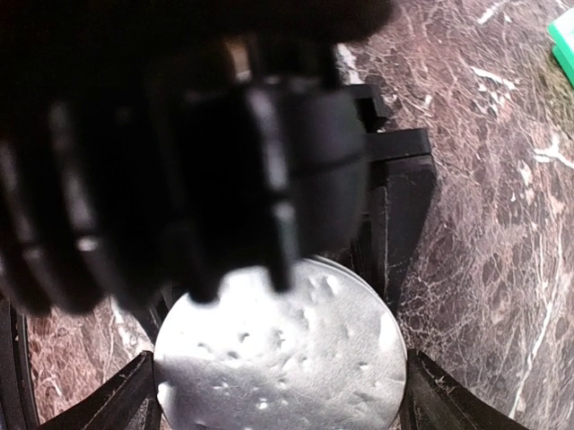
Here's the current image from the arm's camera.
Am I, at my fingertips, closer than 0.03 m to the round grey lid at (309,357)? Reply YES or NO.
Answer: YES
